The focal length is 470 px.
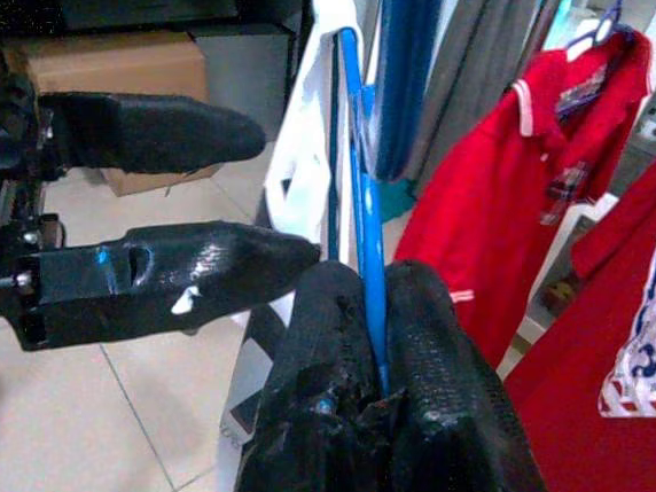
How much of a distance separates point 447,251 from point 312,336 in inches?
19.74

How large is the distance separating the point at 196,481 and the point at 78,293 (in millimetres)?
897

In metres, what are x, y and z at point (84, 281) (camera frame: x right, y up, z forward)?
(-0.055, -0.008, 0.106)

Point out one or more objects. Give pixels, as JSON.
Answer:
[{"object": "blue hanger", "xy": [367, 205]}]

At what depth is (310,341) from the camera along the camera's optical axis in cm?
6.8

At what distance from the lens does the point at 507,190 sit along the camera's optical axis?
54.7 centimetres

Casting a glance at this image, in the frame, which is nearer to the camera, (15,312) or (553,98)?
(15,312)

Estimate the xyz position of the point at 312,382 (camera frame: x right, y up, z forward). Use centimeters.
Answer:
(-0.2, -1.8, 6.2)

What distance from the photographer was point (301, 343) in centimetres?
6.9

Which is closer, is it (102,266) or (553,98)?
(102,266)

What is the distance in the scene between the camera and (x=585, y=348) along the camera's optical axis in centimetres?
55.6

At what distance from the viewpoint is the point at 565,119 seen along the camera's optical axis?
0.548m

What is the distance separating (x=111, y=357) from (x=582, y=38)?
104.3cm

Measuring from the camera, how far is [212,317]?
0.391ft

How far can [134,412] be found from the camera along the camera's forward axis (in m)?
0.950

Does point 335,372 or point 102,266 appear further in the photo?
point 102,266

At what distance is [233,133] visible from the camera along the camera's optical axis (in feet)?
0.594

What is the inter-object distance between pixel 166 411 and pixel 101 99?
92.3 cm
